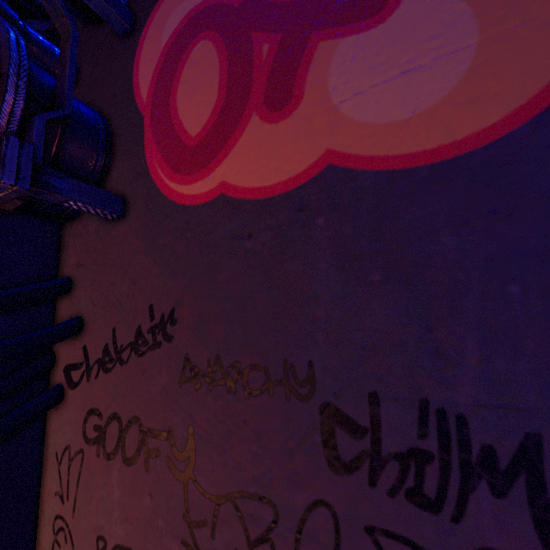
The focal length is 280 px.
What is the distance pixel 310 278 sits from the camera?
1.83 m

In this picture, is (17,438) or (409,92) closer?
(409,92)

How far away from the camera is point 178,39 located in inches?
107

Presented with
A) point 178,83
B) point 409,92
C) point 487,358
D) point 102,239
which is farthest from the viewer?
point 102,239

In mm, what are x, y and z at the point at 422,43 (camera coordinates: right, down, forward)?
(914, -1436, 1705)

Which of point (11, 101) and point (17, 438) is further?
point (17, 438)

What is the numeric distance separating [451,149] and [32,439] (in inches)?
171

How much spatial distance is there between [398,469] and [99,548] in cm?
266

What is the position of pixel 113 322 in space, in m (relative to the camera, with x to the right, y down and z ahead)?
(-1.53, 0.45, 2.61)

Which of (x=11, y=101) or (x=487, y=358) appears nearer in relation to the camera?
(x=487, y=358)

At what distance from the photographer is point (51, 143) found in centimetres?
242

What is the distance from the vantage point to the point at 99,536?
236 cm

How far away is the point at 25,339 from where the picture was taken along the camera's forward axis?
7.82 feet

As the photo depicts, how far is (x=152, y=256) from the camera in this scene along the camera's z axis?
2.50 meters

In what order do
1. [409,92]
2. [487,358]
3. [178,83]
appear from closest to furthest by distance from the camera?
[487,358] → [409,92] → [178,83]

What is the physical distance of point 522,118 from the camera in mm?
1440

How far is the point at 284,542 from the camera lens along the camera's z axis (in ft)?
5.57

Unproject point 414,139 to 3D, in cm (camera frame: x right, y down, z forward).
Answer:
(84, -82, 166)

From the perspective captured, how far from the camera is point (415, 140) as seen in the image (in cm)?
165

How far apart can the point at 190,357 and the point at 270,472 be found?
0.98 metres

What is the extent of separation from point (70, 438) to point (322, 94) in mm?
3780

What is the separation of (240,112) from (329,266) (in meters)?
1.52

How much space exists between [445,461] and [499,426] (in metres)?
0.31
